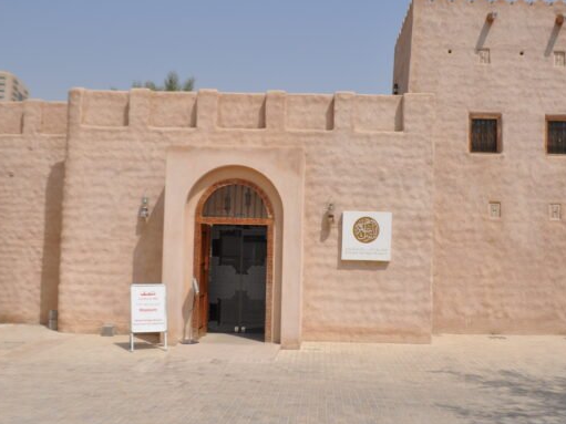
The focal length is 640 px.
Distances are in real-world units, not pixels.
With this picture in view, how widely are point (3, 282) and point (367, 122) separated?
9.29m

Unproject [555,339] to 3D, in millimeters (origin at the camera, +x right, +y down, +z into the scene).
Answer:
(6446, 3016, 14759)

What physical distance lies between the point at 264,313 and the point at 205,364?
13.6 ft

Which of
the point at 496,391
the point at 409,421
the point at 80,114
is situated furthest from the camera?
the point at 80,114

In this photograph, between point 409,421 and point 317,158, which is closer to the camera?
point 409,421

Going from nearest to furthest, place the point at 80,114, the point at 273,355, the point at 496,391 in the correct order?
the point at 496,391, the point at 273,355, the point at 80,114

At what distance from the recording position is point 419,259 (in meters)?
13.7

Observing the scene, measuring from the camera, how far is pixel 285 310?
13266 mm

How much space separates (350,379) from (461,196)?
6.82 metres

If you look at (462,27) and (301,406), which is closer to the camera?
(301,406)

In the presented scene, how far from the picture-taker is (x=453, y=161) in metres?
15.6

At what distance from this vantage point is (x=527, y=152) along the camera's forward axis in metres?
15.5

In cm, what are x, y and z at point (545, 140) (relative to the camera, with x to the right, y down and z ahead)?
(657, -180, 1556)

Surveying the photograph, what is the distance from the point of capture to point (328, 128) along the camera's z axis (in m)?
14.3

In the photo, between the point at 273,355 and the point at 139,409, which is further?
the point at 273,355

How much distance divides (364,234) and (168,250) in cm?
418

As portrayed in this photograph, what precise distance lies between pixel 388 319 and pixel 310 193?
10.6 feet

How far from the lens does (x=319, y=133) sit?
1420cm

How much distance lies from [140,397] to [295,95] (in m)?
7.88

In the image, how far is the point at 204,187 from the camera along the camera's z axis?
13.9m

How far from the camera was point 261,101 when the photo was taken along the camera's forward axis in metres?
14.5

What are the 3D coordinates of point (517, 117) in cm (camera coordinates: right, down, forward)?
(588, -236, 1562)

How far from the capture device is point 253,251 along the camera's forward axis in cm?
1550
